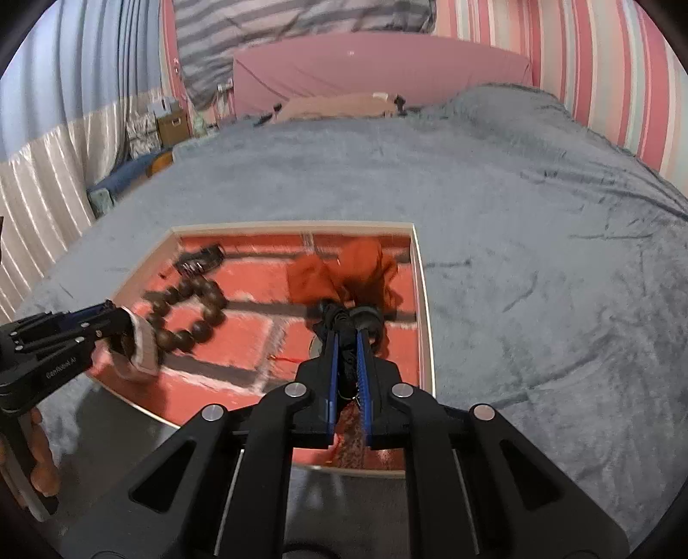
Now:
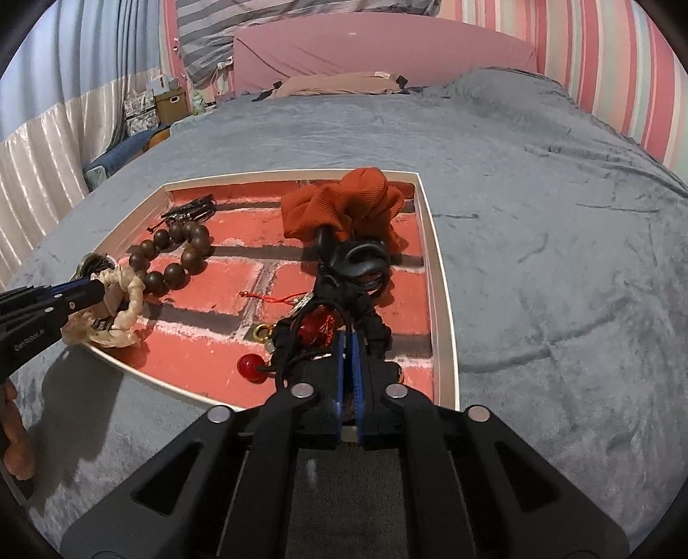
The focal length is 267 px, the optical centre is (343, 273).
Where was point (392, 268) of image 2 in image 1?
[388, 324]
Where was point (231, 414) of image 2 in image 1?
on the gripper
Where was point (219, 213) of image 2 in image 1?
[228, 262]
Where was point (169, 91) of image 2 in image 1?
[171, 114]
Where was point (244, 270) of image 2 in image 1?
[257, 326]
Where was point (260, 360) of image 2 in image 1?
hidden
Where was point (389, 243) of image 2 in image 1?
[383, 305]
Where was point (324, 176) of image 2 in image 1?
[325, 230]
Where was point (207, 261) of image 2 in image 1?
[222, 314]
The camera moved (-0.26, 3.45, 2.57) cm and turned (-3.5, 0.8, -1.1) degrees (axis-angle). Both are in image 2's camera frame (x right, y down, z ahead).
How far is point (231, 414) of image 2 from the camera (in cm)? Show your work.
In image 1: it moves with the camera, so can't triangulate
Estimated depth ≈ 6.5 cm
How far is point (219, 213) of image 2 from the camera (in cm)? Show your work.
In image 1: (228, 262)
Lens distortion: too large to triangulate
Estimated depth ≈ 27.6 cm
